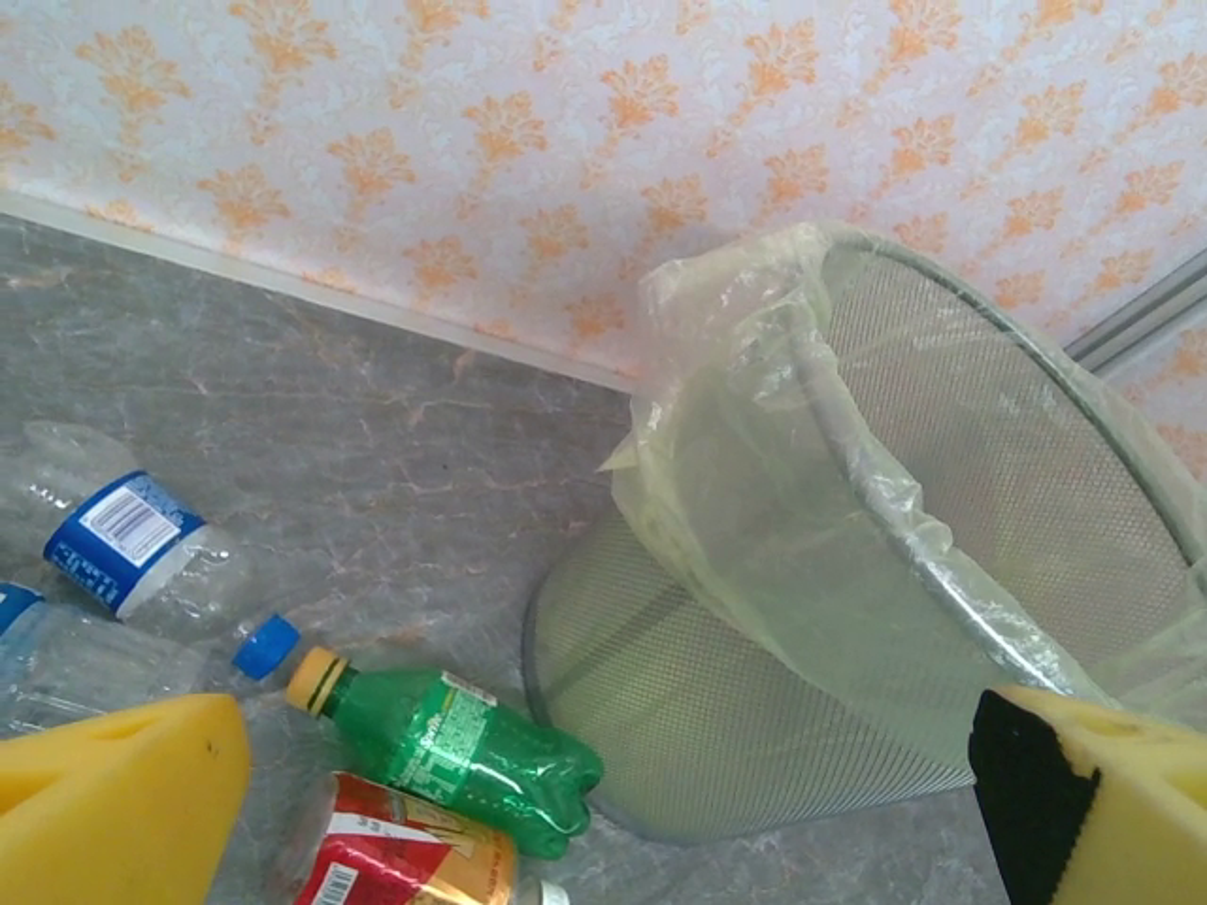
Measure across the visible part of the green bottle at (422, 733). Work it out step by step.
Physical size ≈ 15.9 cm
Edges: (295, 672), (588, 813)
Apparent size = √((588 - 295)² + (813 - 672)²) = 325 px
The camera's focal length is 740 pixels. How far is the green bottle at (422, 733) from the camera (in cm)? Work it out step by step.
Depth = focal length × physical size / apparent size = 740 × 15.9 / 325 = 36.2 cm
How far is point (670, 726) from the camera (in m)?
0.361
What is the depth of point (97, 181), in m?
0.490
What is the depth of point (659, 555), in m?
0.333
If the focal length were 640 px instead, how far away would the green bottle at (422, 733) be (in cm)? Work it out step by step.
Depth = focal length × physical size / apparent size = 640 × 15.9 / 325 = 31.3 cm
